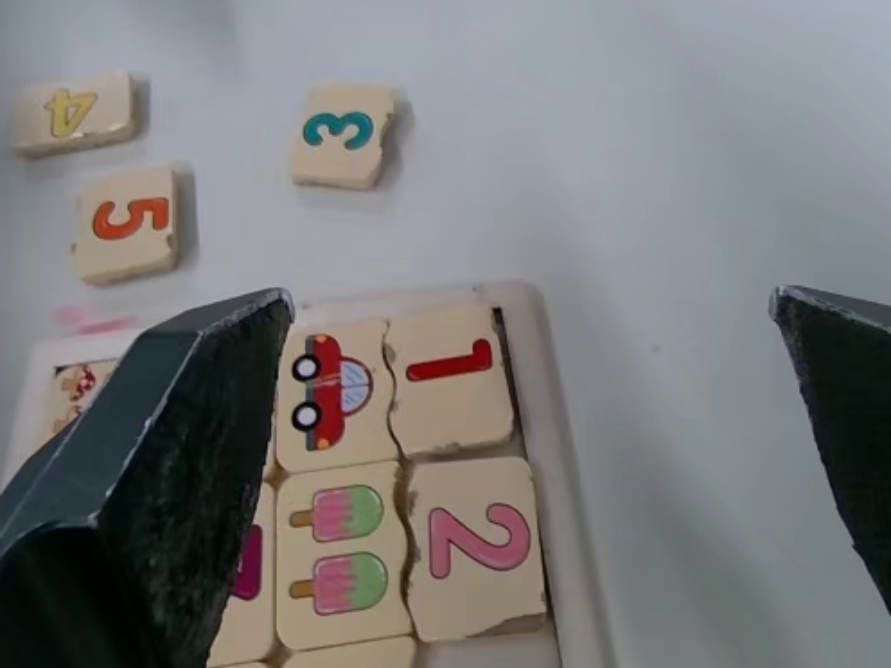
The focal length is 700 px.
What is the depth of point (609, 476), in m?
0.15
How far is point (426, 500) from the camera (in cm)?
15.0
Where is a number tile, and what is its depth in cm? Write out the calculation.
Location: (478, 575)
Edge pixels: (464, 462), (479, 633)
Size in the image = √((479 − 464)² + (633 − 462)²) = 172 px
Physical size ≈ 3.4 cm
Distance = focal length × physical size / size in the image = 700 × 3.4 / 172 = 13.8 cm
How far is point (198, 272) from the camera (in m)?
0.19
